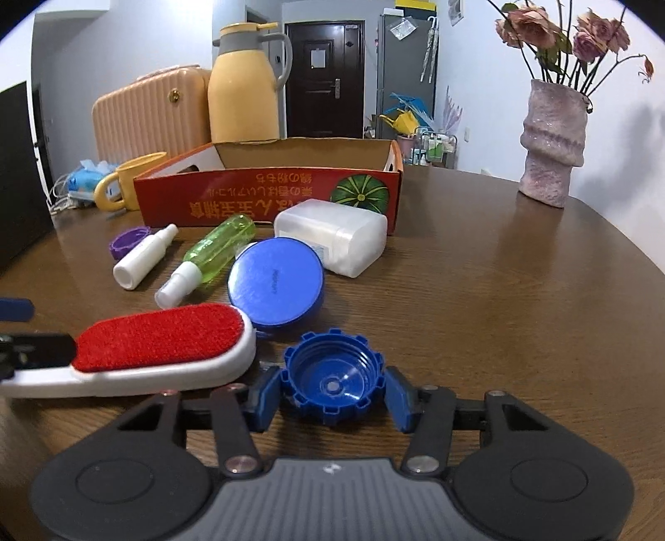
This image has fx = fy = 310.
- point-to-point distance the blue notched bottle cap at column 332, row 376–the surface at column 193, row 186 (centimeters): 28.0
- more distant of the surface at column 131, row 259 / the blue notched bottle cap at column 332, row 376: surface at column 131, row 259
- the surface at column 98, row 176 z distance from camera (centimeters): 43.9
- the surface at column 193, row 186 camera range (centimeters): 30.8
- viewer distance to the surface at column 284, row 75 (centimeters): 46.0
- 3D dist the surface at column 342, row 232 to the surface at column 284, row 75 (centimeters): 43.8
